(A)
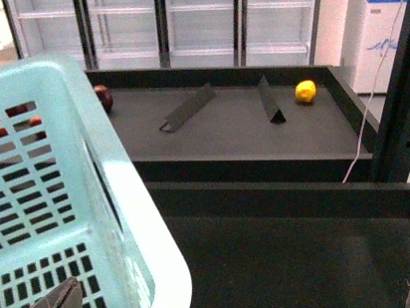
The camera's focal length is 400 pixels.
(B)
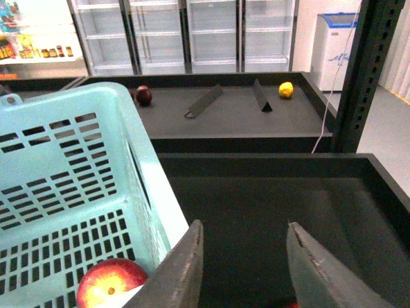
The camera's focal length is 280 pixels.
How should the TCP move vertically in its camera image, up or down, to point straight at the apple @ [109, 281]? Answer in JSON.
{"answer": "down"}
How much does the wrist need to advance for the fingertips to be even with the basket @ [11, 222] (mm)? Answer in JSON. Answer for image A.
{"answer_mm": 258}
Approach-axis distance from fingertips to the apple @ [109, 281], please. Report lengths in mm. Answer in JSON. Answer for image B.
{"answer_mm": 115}
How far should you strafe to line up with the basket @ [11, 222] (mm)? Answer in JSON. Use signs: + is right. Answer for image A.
{"right_mm": -210}
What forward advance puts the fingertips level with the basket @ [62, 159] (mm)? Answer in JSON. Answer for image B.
{"answer_mm": 245}
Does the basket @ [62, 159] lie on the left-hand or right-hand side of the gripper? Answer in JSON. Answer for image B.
{"answer": "left"}
